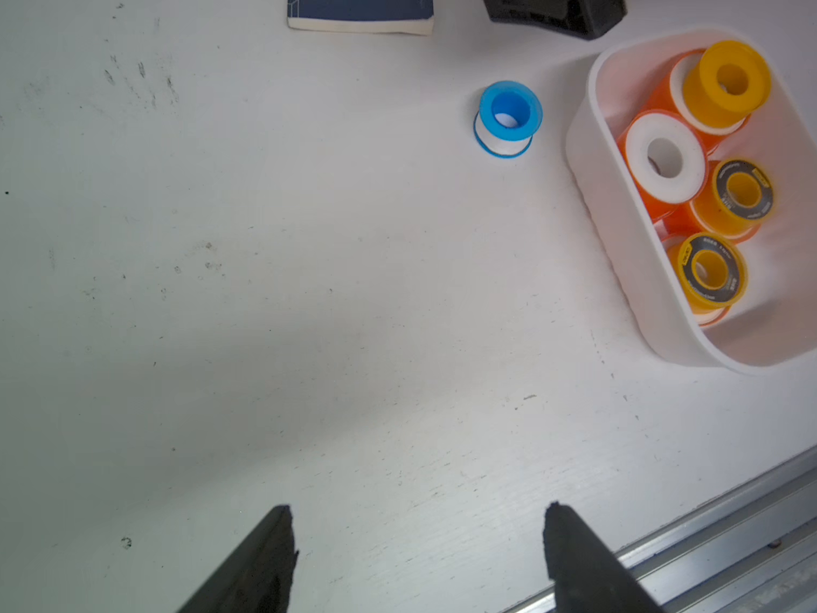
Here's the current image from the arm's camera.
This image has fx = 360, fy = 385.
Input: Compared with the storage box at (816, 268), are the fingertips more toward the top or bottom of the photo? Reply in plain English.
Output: The fingertips are closer to the bottom edge than the storage box at (816, 268).
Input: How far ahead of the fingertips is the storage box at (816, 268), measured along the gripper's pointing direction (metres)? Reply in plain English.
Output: In the gripper's forward direction, the gap from the tips to the storage box at (816, 268) measures 0.210 metres.
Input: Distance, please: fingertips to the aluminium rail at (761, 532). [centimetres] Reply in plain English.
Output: The separation between the fingertips and the aluminium rail at (761, 532) measures 32.7 centimetres.
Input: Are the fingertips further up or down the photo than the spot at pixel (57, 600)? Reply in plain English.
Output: In the photo, the fingertips appear further up.
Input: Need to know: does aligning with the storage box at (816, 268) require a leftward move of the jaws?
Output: no
